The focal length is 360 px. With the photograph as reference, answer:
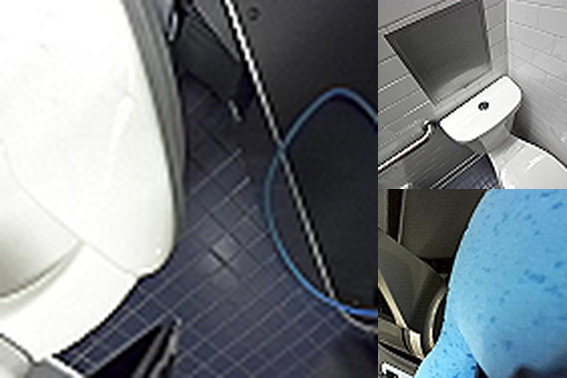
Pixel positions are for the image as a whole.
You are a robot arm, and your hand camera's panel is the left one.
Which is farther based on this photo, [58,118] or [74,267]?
[74,267]

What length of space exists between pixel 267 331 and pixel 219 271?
0.194 m

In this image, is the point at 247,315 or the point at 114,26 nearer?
the point at 114,26

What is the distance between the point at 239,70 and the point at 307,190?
0.119m

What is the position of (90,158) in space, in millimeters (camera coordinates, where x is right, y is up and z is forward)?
(-47, 15, 182)

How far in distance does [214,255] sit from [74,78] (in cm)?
58.2

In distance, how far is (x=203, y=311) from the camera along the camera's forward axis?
75.6cm

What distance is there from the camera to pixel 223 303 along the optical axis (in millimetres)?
749

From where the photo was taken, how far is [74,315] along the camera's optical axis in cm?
24.3

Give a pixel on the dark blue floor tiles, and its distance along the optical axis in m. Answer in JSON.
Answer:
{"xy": [227, 291], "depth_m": 0.740}

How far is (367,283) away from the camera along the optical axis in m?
0.326

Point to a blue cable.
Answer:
(271, 203)

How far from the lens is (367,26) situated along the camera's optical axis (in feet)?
0.890

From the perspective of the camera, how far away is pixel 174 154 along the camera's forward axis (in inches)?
7.34

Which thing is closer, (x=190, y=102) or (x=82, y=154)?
(x=82, y=154)

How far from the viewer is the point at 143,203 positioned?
0.188 meters

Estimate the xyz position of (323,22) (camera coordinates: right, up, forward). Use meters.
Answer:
(0.105, 0.130, 0.273)

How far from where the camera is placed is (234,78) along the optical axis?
0.320 metres

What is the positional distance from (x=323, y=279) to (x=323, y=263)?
0.015m
